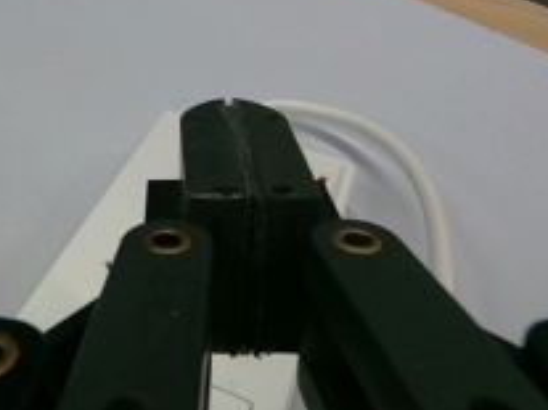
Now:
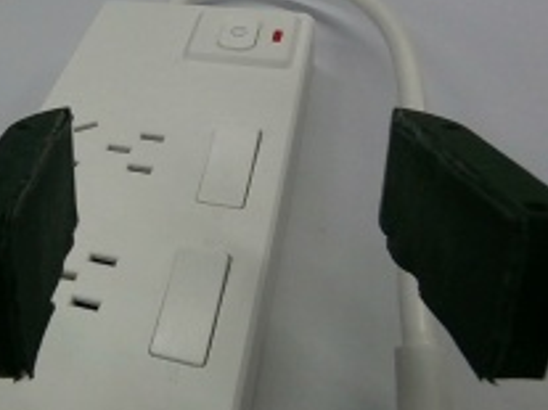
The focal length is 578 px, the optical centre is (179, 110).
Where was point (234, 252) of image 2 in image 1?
[254, 402]
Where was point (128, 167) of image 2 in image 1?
hidden
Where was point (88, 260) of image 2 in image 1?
hidden
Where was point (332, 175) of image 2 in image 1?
hidden
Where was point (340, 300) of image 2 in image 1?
out of view
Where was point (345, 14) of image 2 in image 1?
[383, 160]
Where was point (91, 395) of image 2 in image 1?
out of view
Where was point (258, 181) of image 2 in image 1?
hidden
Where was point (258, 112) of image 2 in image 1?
hidden
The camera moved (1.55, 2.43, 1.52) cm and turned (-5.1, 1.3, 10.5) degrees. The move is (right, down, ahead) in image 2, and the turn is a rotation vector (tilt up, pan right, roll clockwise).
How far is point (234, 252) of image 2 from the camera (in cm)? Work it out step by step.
In image 1: (254, 402)
Lens distortion: small
Without the rotation = (254, 402) rotated by (5.1, -1.3, -10.5) degrees = (283, 323)
Parallax in y = 323 - 252 = 71 px
Pixels from centre = 323 - 110 = 213 px
Depth = (focal length * move down - pixels from centre * move ahead) / parallax = (578 * 2.43 - 213 * 1.52) / 71 = (1404.54 - 323.76) / 71 = 1080.78 / 71 = 15.2 cm
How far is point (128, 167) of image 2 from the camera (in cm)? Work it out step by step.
In image 1: hidden, so can't triangulate
Depth ~ 17.4 cm
